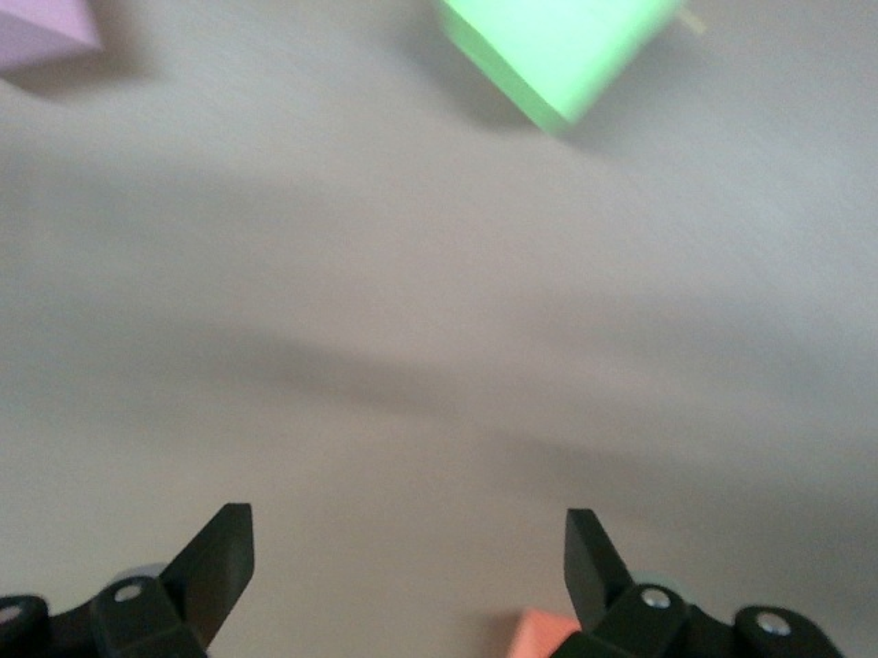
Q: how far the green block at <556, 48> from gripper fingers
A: 173 millimetres
